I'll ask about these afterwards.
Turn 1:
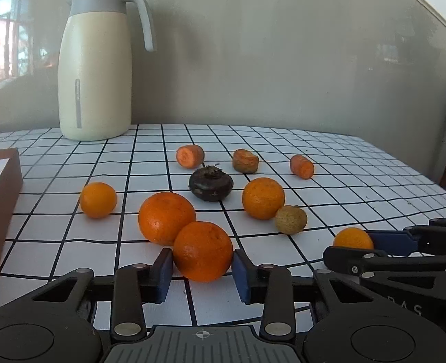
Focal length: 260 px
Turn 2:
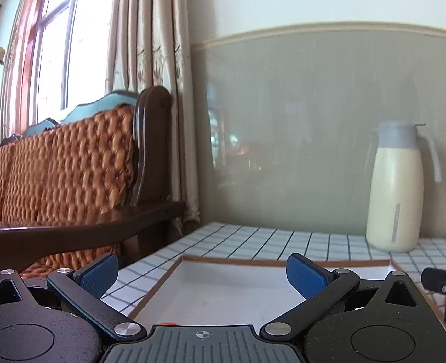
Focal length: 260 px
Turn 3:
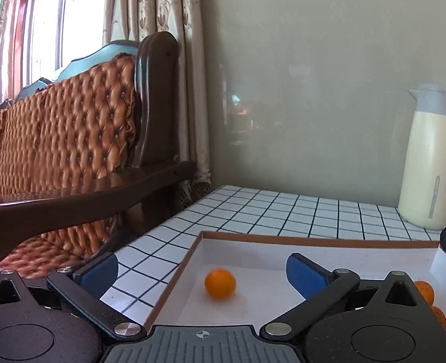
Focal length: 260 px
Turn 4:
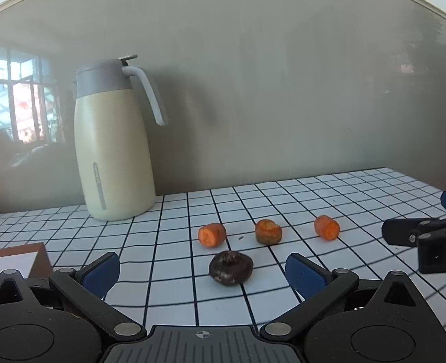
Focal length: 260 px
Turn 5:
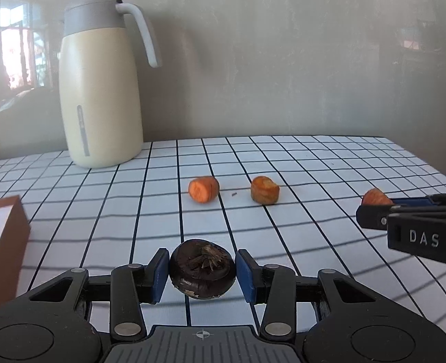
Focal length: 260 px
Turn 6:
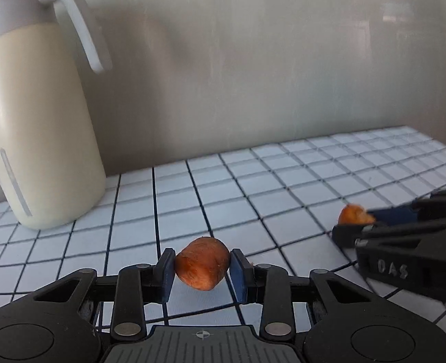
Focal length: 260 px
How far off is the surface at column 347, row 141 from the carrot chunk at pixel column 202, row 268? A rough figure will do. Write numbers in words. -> Thirty-five centimetres.
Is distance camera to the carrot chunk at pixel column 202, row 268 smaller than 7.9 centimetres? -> No.
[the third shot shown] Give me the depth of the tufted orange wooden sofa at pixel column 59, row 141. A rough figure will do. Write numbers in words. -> Sixty-five centimetres.
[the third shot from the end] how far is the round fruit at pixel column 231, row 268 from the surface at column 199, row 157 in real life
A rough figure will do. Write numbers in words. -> Thirty-four centimetres.
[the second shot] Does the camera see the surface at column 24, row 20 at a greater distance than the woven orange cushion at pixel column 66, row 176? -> Yes.
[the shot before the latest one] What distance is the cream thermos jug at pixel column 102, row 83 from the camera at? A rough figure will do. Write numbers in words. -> Thirty-two centimetres.
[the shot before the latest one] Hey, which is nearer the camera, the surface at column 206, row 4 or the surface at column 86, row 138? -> The surface at column 86, row 138.
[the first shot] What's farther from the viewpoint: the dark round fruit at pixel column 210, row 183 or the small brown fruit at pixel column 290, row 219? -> The dark round fruit.
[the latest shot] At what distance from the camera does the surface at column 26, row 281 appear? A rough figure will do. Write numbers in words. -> Seventeen centimetres.
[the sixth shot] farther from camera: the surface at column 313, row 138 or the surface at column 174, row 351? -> The surface at column 313, row 138.
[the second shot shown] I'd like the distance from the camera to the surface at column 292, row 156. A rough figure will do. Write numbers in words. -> Sixty-seven centimetres.
